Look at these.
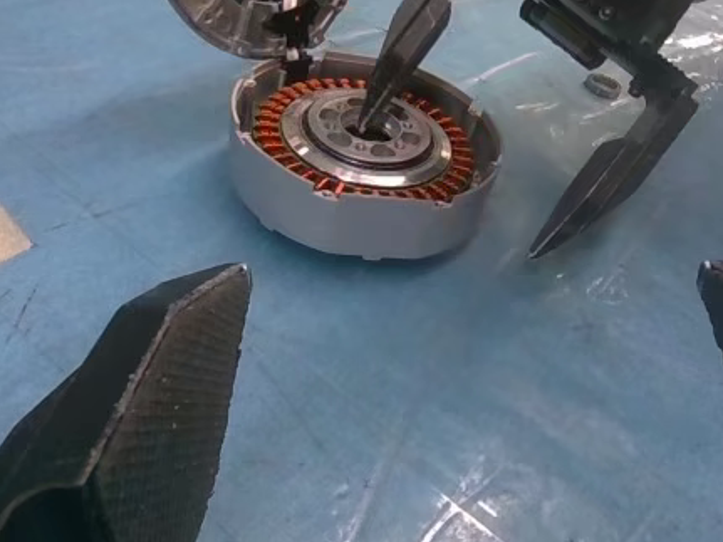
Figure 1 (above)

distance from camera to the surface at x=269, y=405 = 175 millimeters.
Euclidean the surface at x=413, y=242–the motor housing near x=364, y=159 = 30 millimeters.
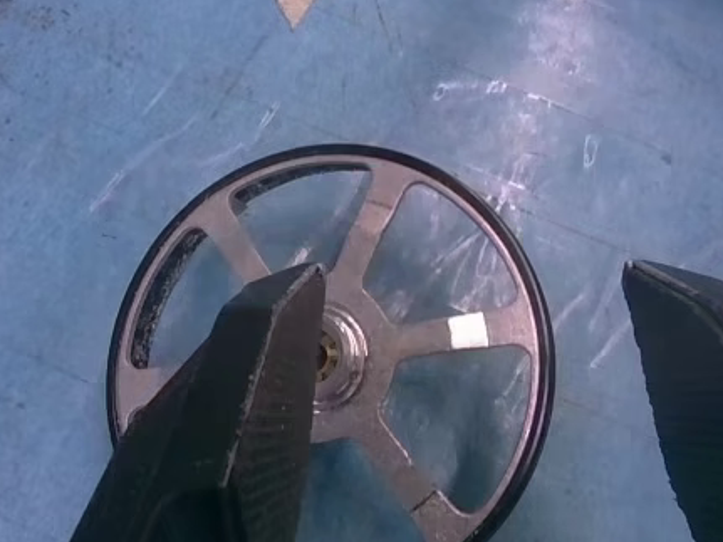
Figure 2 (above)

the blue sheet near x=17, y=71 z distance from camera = 166 millimeters.
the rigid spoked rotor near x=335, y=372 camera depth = 127 millimeters.
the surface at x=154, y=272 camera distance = 141 millimeters.
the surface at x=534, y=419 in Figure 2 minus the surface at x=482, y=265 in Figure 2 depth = -22 millimeters.
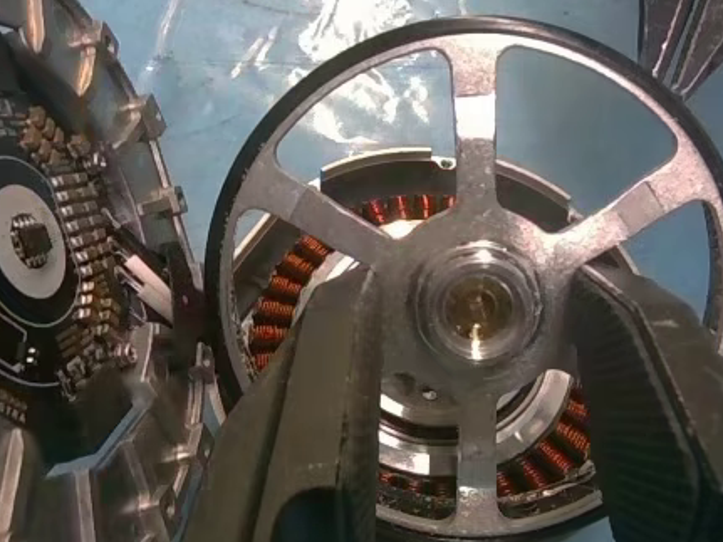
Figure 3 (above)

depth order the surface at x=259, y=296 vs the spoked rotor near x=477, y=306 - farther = The surface at x=259, y=296.
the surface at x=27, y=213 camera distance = 102 millimeters.
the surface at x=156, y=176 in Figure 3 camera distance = 131 millimeters.
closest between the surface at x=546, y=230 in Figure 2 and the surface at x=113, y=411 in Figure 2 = The surface at x=113, y=411 in Figure 2.
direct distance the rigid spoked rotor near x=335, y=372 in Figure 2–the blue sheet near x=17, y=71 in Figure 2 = 113 millimeters.
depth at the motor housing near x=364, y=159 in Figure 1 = 208 millimeters.
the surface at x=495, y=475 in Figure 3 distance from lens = 106 millimeters.
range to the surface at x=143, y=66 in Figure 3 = 218 millimeters.
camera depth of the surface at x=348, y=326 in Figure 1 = 198 millimeters.
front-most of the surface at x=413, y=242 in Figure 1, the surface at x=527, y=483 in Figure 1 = The surface at x=527, y=483 in Figure 1.
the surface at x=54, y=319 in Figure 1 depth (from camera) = 183 millimeters.
